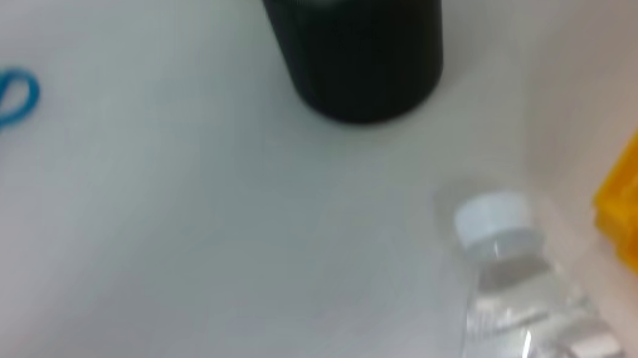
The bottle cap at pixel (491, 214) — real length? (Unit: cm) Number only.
3.3

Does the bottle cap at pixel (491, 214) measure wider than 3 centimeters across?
no

